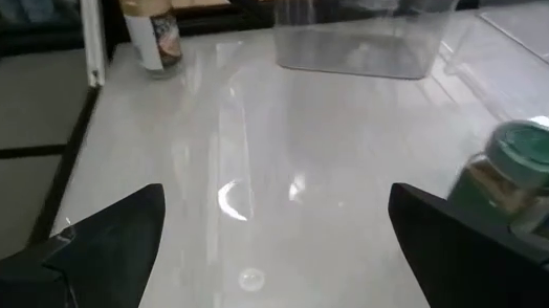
How should I move, left or right, to get my gripper in line with the green-lidded jar @ [526, 162]?
A: left
B: right
B
What's the approach-axis offset to the green-lidded jar @ [526, 162] from the fingertips?
A: 3.5 cm
B: 5.2 cm
C: 7.9 cm
D: 12.0 cm
C
